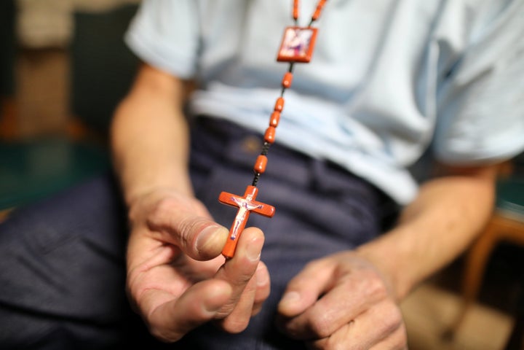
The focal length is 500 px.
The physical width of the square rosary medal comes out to 2.7 centimeters.
